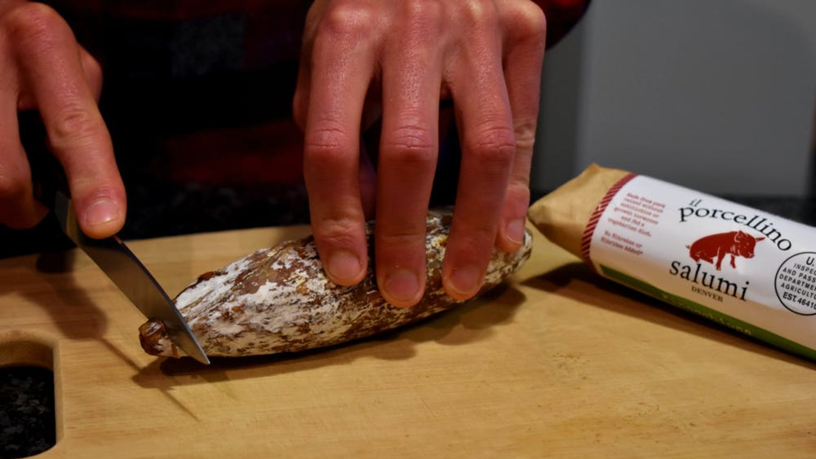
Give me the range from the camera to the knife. 0.435 m
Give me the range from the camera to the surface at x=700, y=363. 0.453 m
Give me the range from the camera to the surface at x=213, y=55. 0.591 m
